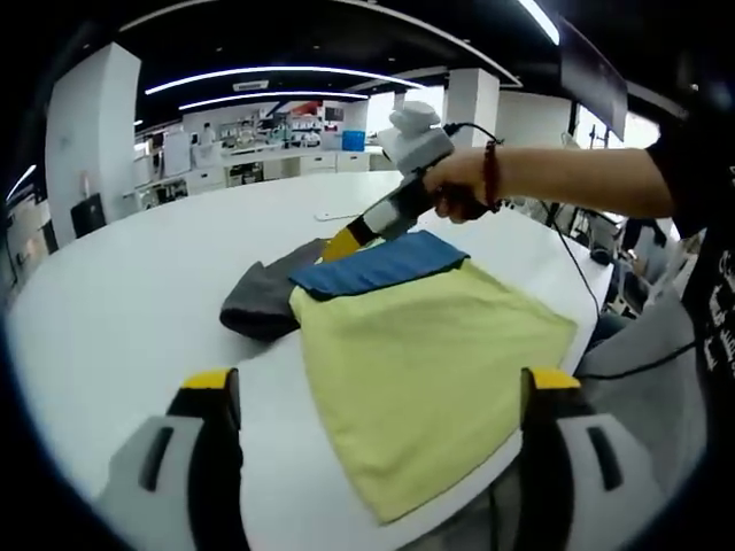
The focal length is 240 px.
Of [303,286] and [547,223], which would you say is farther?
[547,223]

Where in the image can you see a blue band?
[379,264]

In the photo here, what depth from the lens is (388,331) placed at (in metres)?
0.286

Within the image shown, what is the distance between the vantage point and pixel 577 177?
0.162 m

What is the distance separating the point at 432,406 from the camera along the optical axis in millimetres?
202

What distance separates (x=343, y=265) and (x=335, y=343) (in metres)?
0.156

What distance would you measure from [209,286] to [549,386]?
16.92 inches

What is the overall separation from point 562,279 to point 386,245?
40.0cm

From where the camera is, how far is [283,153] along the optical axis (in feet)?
7.782

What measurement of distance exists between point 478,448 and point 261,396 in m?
0.211

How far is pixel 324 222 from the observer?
1.874ft

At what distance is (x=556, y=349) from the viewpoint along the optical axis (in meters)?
0.259

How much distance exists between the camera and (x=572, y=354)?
0.249m

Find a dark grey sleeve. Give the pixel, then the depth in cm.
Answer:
[264, 301], 27.4 cm

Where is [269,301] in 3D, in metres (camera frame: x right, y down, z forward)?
(-0.134, 0.038, 0.278)

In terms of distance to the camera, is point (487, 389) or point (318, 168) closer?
point (487, 389)

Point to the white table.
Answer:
(138, 287)

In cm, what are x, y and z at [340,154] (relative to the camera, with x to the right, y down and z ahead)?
(-39.9, -124.8, 239.0)

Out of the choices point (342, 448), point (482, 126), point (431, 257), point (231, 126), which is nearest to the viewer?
point (342, 448)

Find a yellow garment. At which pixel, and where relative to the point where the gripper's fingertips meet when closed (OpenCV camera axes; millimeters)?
(425, 367), offset (54, 54, 117)

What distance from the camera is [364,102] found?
20.504ft
